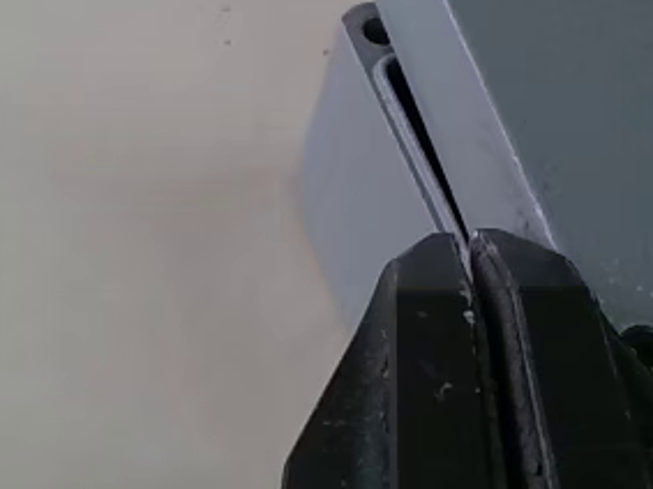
Does the spot at 633,146 lie farther from the camera than the deeper grey box seen at 331,158?
1. No 2. Yes
Answer: 1
The spot at 229,423 to the spot at 478,441, how far?
1. 4.4 cm 2. 7.5 cm
Answer: 2
What distance is the spot at 478,441 from the camera at?
1. 3.8 cm 2. 6.6 cm 3. 2.2 cm 4. 1.3 cm
Answer: 2
Is the gap between the camera and the spot at 222,450 smaller than 24 cm?
1. Yes 2. No
Answer: 1
the depth at the spot at 515,8?
1. 39.4 cm 2. 25.4 cm 3. 10.6 cm 4. 16.4 cm
Answer: 3
Is the distance from the camera to the spot at 229,423 greater than the distance to the spot at 603,469?
1. No 2. Yes
Answer: 2
Does the spot at 252,372 lie beyond 20 cm of the camera?
1. No 2. Yes
Answer: 1
